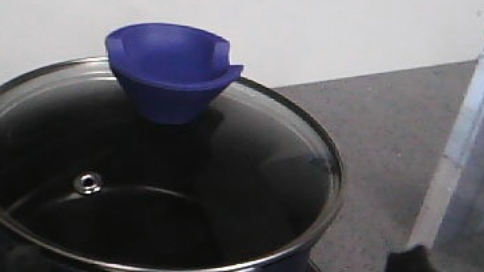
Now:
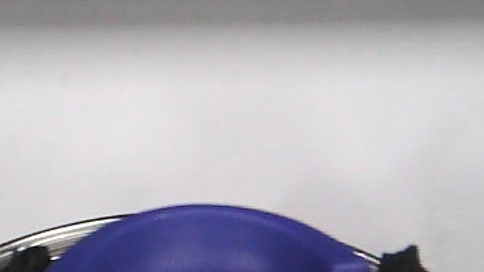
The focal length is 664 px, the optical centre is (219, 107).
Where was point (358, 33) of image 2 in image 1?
out of view
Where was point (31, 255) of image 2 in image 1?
on the gripper
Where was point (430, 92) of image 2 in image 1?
out of view
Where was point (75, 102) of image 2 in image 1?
out of view
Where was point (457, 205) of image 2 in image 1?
out of view
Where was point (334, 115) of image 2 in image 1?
out of view
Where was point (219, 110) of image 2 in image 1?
out of view
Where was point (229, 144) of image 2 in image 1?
out of view
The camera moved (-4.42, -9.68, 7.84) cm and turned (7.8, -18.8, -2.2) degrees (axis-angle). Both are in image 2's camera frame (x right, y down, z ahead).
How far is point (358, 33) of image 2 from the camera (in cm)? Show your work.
Same point in image 1: out of view, so can't triangulate
Depth by eye ≈ 40.2 cm
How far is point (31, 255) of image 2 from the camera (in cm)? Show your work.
Same point in image 1: it moves with the camera, so can't triangulate
Depth by eye ≈ 10.4 cm
